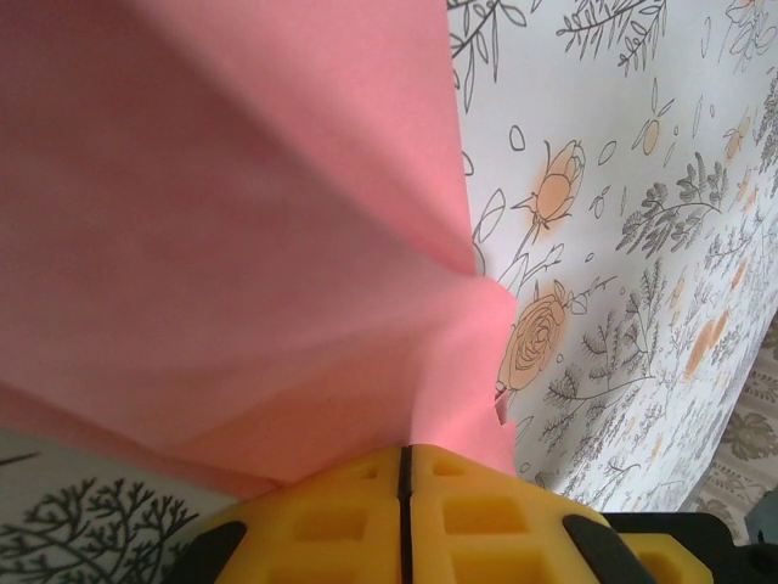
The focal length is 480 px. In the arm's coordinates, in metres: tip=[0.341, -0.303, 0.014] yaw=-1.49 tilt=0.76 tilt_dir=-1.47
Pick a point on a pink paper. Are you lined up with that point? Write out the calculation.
Pink paper: pixel (244, 304)
Spot straight below the gripper: (397, 462)
Error right in the picture ~ -0.026 m
Error up in the picture ~ 0.045 m
Picture right, in the arm's axes = (cos(yaw), sin(yaw)) = (cos(-1.49), sin(-1.49)) = (0.081, -0.997)
Picture up, in the arm's axes = (-sin(yaw), cos(yaw)) = (0.997, 0.081)
Move = error right * picture right + error up * picture up = -0.026 * (0.081, -0.997) + 0.045 * (0.997, 0.081) = (0.043, 0.030) m
Target = tip + move = (0.341, -0.303) + (0.043, 0.030) = (0.384, -0.273) m
Distance to move = sqrt(0.043**2 + 0.030**2) = 0.052 m
Lined up (within 0.02 m)? 0.052 >= 0.02, so no
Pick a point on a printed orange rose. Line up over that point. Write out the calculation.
Printed orange rose: pixel (536, 331)
Spot straight below the gripper: (397, 462)
Error right in the picture ~ 0.048 m
Error up in the picture ~ 0.010 m
Picture right, in the arm's axes = (cos(yaw), sin(yaw)) = (cos(-1.49), sin(-1.49)) = (0.081, -0.997)
Picture up, in the arm's axes = (-sin(yaw), cos(yaw)) = (0.997, 0.081)
Move = error right * picture right + error up * picture up = 0.048 * (0.081, -0.997) + 0.010 * (0.997, 0.081) = (0.014, -0.047) m
Target = tip + move = (0.341, -0.303) + (0.014, -0.047) = (0.355, -0.350) m
Distance to move = sqrt(0.014**2 + (-0.047)**2) = 0.049 m
Lined up already (within 0.02 m)? 0.049 >= 0.02, so no
